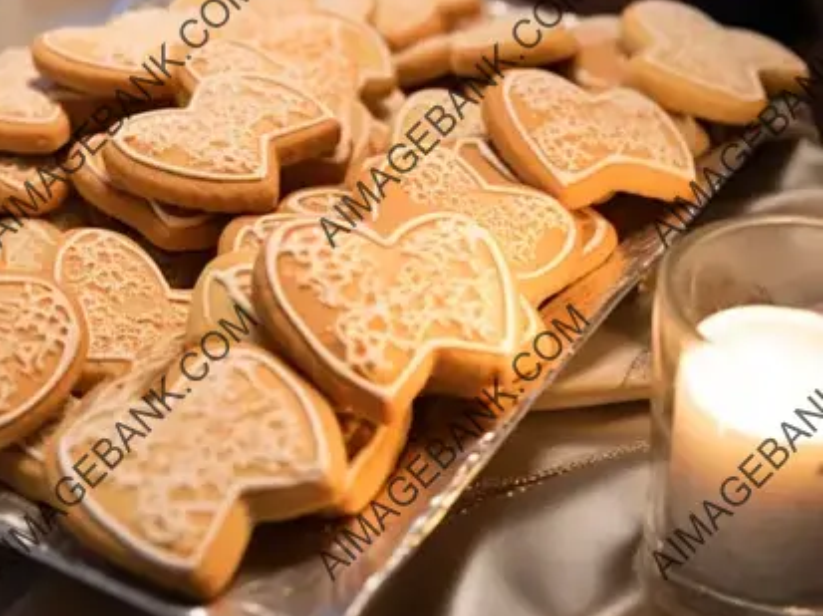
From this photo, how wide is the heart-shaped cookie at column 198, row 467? ~7.4cm
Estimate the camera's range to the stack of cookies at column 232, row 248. ~67.1cm
